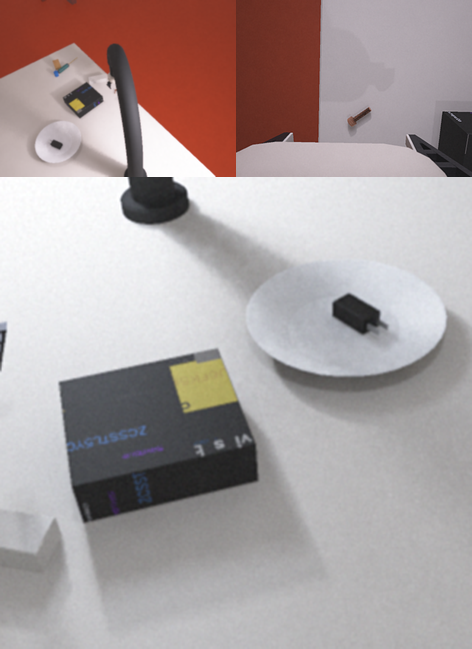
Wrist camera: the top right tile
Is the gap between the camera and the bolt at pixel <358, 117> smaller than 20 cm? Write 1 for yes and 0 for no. 1
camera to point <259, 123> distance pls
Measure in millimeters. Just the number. 1279
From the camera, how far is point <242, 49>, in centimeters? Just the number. 115.8
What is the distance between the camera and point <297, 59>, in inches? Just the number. 44.8
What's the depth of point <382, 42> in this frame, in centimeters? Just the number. 15.4
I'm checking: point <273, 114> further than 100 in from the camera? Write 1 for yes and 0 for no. 0
